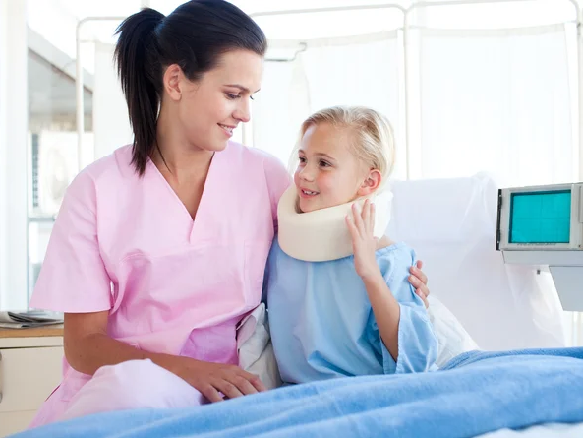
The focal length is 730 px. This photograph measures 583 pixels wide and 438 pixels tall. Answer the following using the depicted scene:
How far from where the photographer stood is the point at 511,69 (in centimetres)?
284

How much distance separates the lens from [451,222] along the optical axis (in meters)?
2.26

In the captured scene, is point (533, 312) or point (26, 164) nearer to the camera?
point (533, 312)

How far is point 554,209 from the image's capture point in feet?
6.75

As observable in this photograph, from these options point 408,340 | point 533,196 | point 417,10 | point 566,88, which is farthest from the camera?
point 417,10

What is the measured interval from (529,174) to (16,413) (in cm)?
203

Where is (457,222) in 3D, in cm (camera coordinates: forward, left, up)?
(226, -51, -1)

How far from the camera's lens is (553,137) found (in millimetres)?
2824

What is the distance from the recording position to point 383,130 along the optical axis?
1.66 m

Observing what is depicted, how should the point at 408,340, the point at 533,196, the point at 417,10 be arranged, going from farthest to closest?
the point at 417,10 → the point at 533,196 → the point at 408,340

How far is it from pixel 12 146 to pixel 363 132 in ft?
7.55

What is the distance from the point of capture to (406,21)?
2.77 meters

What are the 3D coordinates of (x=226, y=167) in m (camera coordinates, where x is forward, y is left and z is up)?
(1.75, 0.15, 0.12)

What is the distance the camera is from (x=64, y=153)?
3.55 m

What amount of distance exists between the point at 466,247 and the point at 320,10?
1151mm

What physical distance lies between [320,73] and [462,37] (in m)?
0.57

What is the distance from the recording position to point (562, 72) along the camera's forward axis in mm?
2794

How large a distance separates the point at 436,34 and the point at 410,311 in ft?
5.49

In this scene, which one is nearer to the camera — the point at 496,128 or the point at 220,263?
the point at 220,263

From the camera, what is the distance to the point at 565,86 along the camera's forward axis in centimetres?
280

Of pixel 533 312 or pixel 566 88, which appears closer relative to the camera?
pixel 533 312

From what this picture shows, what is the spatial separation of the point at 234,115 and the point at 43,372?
4.18ft

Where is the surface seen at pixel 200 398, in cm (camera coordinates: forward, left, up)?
(138, 17, -34)
